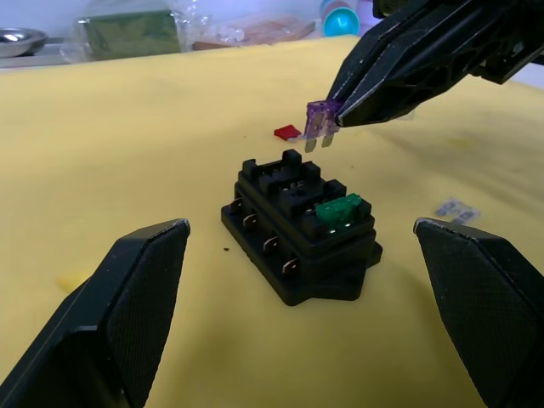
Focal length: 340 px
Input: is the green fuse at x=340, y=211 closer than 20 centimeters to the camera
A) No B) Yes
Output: B
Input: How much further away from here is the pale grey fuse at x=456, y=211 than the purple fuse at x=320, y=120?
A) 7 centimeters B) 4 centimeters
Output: A
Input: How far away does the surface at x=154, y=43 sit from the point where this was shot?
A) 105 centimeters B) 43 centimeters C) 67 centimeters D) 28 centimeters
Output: B
